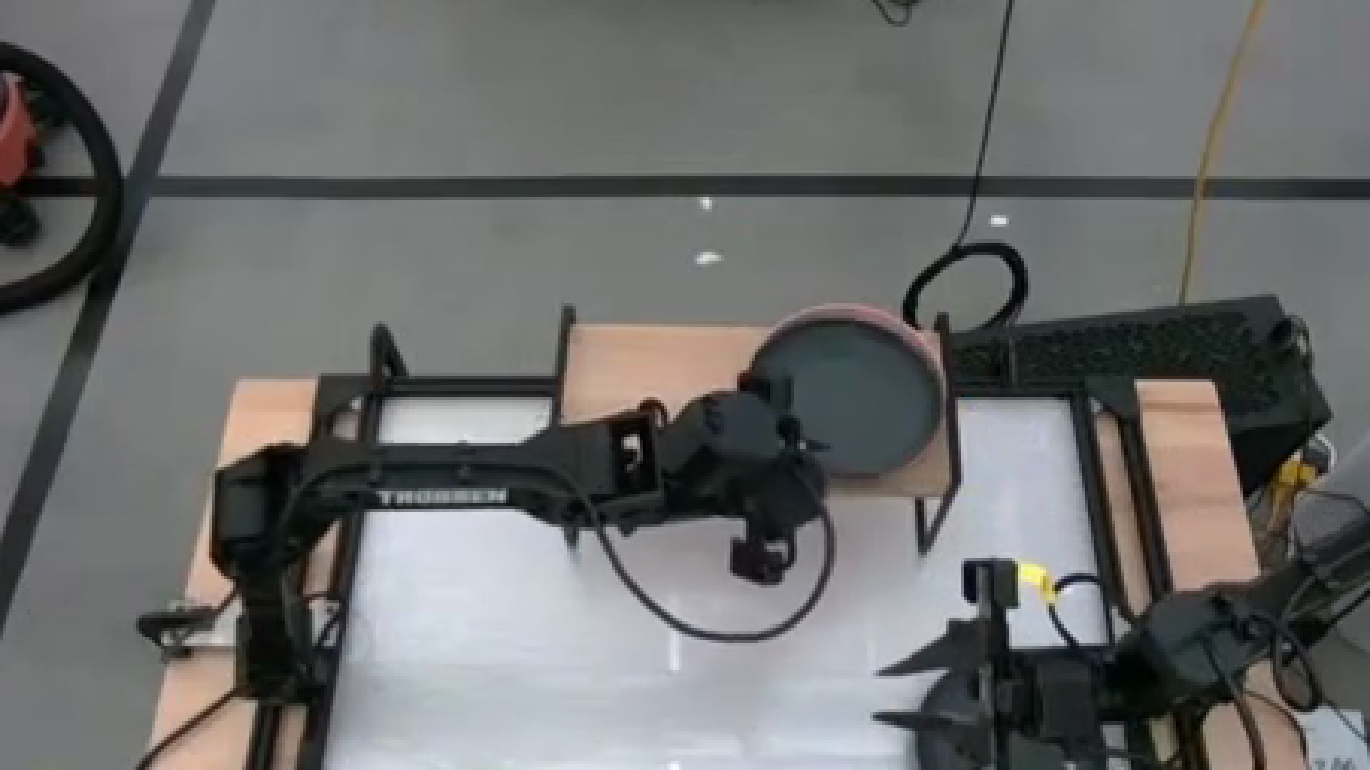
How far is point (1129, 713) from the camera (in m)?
0.65
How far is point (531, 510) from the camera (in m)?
0.72
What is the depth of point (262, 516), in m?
0.69
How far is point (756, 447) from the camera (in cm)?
69.5
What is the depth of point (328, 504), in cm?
66.6
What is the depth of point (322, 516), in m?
0.68
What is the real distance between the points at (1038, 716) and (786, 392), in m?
0.32
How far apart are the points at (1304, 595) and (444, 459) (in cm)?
61.5
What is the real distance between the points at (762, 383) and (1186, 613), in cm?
36.3
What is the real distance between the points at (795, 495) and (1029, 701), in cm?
23.4
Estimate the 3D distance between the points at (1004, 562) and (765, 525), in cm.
24.7
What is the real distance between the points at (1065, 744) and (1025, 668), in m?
0.06
